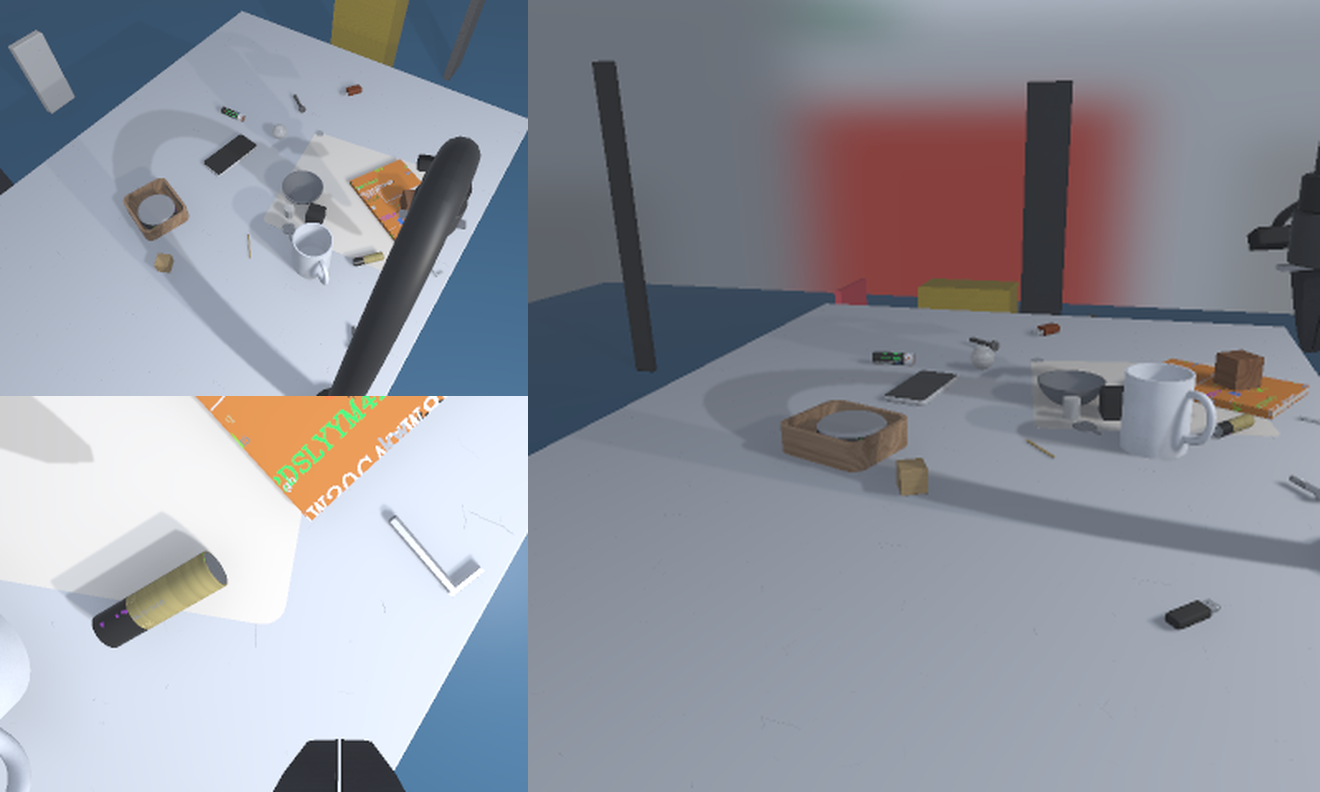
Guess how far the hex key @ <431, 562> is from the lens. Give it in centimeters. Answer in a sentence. Measured from the camera, the hex key @ <431, 562> is 21.8cm away.
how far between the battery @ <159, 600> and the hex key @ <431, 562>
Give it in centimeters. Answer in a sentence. The actual distance between the battery @ <159, 600> and the hex key @ <431, 562> is close to 12.8cm.
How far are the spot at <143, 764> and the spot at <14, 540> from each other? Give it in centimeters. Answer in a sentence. The spot at <14, 540> lies at a distance from the spot at <143, 764> of about 14.0cm.
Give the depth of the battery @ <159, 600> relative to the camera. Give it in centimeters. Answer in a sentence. Measured from the camera, the battery @ <159, 600> is 22.5cm away.
